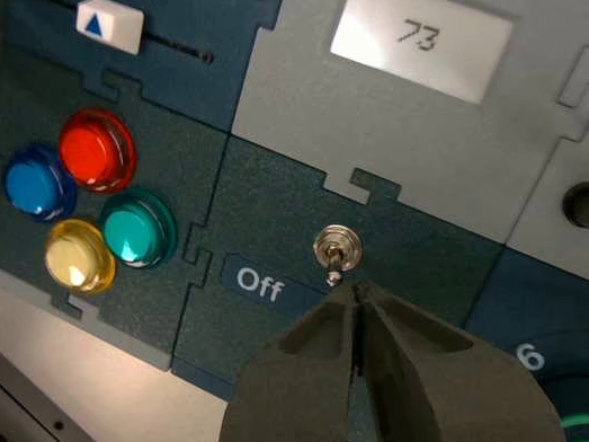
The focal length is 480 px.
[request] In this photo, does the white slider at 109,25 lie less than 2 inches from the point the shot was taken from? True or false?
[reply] false
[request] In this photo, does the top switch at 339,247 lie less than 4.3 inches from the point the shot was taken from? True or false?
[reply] false
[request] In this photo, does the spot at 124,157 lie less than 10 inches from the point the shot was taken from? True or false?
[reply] true
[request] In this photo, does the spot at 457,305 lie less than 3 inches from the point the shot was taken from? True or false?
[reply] false
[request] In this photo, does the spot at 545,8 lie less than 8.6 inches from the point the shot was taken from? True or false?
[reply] true
